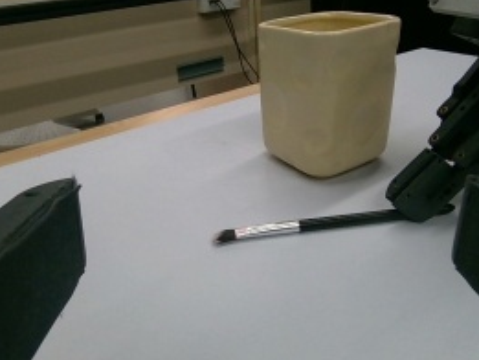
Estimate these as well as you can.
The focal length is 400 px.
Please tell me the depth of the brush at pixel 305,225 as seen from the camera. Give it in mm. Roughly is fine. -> Approximately 252 millimeters.
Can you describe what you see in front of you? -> A pale yellow, squarish cup stands on a light-coloured tabletop, with a thin brush that has a black handle and a silver section lying in front of it. Dark gripper fingers show at the left and right edges, and a black jointed mechanical part reaches in from the right. Behind the table are a beige panelled surface and some hanging black cables.
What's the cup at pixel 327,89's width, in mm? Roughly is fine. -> roughly 96 millimeters
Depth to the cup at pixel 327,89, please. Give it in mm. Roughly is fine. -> It's roughly 265 millimeters from the lens.
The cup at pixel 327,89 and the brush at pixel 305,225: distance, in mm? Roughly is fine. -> I get 91 millimeters.
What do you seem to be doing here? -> I seem to be handling the brush on the table, perhaps to pick it up.
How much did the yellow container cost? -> I can't tell what it cost from this photo.
